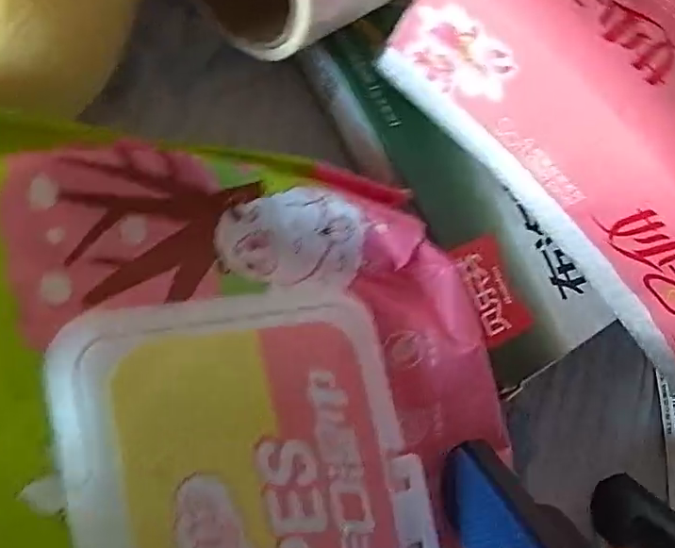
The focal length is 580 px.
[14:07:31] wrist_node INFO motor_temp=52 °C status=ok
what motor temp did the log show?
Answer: 52 °C
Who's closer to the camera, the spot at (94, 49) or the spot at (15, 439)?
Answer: spot at (15, 439)
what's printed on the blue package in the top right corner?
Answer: that package is pink, with a flower and writing on it
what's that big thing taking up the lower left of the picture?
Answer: it's a pack of wipes with a plastic flip lid.
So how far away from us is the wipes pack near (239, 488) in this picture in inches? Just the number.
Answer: 3.3
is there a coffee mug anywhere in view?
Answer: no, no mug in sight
